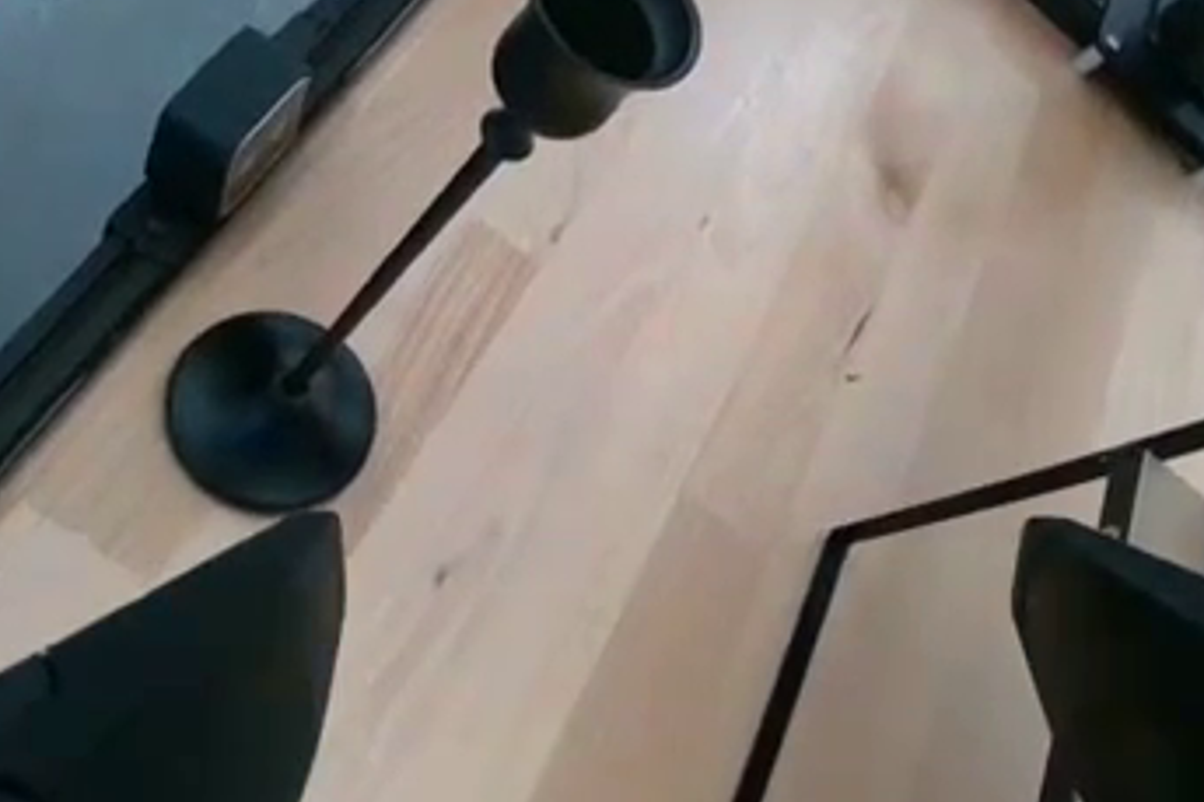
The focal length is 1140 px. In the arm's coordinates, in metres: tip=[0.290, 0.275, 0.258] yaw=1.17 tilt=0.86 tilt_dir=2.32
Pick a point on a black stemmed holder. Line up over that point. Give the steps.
Black stemmed holder: pixel (267, 397)
Spot straight below the gripper: (221, 755)
Gap right in the picture ~ -0.002 m
Gap up in the picture ~ 0.108 m
Picture right, in the arm's axes = (cos(yaw), sin(yaw)) = (cos(1.17), sin(1.17)) = (0.390, 0.921)
Picture up, in the arm's axes = (-sin(yaw), cos(yaw)) = (-0.921, 0.390)
Move = gap right * picture right + gap up * picture up = -0.002 * (0.390, 0.921) + 0.108 * (-0.921, 0.390) = (-0.100, 0.040) m
Goal = tip + move = (0.290, 0.275) + (-0.100, 0.040) = (0.190, 0.315) m
Length of the move = sqrt((-0.100)**2 + 0.040**2) = 0.108 m
Lined up already (within 0.02 m)? 0.108 >= 0.02, so no
